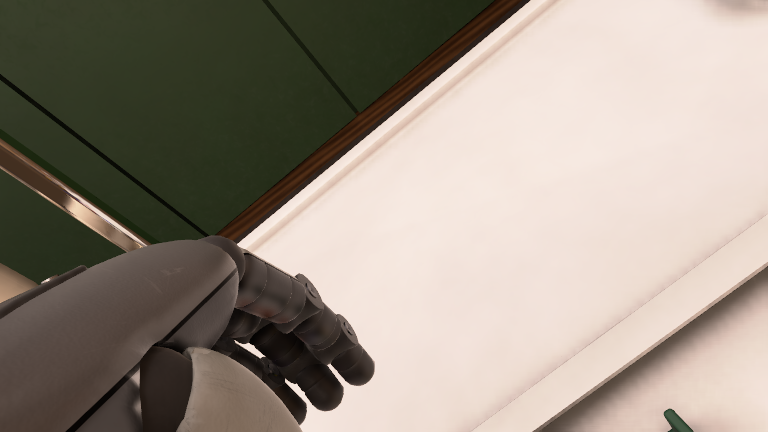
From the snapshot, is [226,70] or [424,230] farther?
[226,70]

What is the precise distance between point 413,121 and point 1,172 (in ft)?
7.173

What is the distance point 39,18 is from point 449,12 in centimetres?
167.7

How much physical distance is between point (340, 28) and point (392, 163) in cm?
176.1

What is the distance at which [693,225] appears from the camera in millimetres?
349

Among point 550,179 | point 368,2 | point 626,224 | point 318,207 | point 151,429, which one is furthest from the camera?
point 368,2

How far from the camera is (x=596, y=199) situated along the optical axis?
41.3cm

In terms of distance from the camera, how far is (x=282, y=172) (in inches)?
97.18

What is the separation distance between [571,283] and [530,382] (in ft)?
0.269

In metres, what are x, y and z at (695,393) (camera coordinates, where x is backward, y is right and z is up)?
(-0.292, 0.183, -0.104)

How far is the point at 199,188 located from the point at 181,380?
2.471 meters

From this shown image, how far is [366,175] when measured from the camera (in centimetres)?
65.7

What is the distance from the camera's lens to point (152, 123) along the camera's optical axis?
2177 millimetres

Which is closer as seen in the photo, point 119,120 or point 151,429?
point 151,429

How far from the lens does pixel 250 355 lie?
0.531ft

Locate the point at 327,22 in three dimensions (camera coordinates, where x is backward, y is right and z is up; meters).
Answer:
(-2.182, -0.248, 0.849)

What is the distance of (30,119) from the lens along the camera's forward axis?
79.97 inches

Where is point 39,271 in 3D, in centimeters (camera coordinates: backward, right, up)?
(-235.6, -163.3, -26.3)

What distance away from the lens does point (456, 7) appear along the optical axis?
231.5 centimetres

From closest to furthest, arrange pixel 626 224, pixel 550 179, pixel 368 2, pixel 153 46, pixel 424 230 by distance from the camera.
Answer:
1. pixel 626 224
2. pixel 550 179
3. pixel 424 230
4. pixel 153 46
5. pixel 368 2

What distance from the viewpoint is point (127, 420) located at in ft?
0.201

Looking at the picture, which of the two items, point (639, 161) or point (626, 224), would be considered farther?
point (639, 161)

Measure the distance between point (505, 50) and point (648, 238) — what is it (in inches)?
14.63
